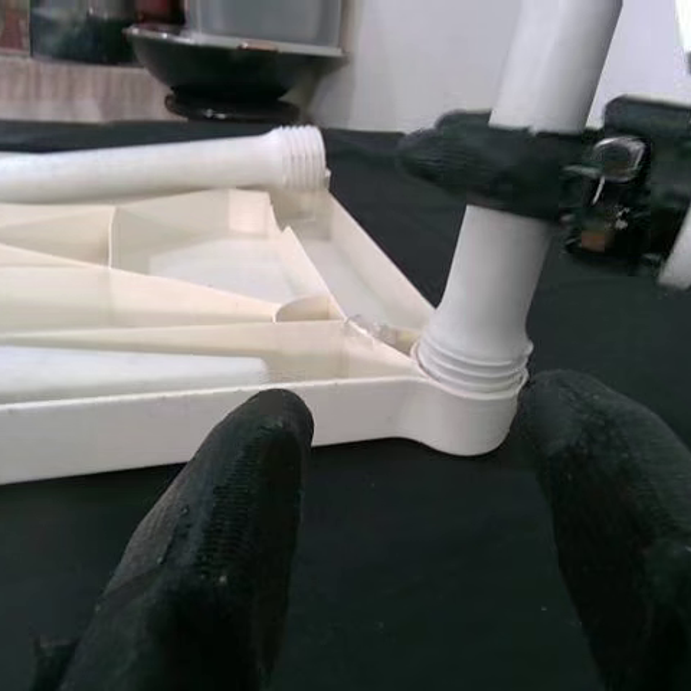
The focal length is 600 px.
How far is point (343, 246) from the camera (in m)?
0.467
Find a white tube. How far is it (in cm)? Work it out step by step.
Pixel: (285, 157)
Opposite edges: (118, 148), (120, 197)
Size in pixels = sqrt((120 - 118)^2 + (197 - 148)^2) = 49 px
True size: about 3.6 cm
Depth = focal length * true size / size in pixels = 600 * 3.6 / 49 = 44.1 cm
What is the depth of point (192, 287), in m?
0.288
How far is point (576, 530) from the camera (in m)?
0.076
